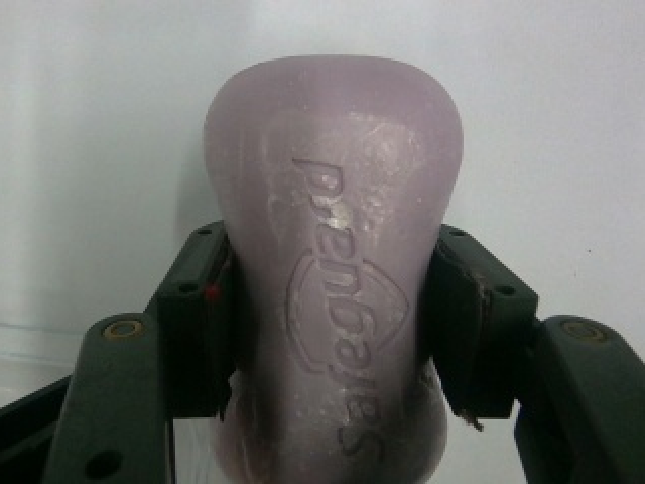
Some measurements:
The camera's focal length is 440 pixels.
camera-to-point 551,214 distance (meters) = 0.136
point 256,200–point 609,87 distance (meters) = 0.118
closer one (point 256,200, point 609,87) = point 256,200
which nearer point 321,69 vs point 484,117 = point 321,69
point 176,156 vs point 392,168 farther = point 176,156
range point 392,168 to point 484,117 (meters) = 0.076
